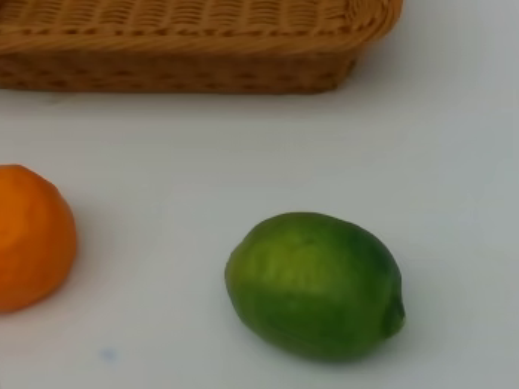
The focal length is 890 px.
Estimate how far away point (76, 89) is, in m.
0.55
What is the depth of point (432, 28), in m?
0.59
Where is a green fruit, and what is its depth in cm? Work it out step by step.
Position in the image: (311, 279)
Endpoints: (231, 257), (403, 314)
Size in the image = √((403 − 231)² + (314 − 257)²) = 181 px
True size ≈ 8.2 cm
Depth = focal length × true size / size in the image = 890 × 8.2 / 181 = 40.3 cm
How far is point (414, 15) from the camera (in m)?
0.60
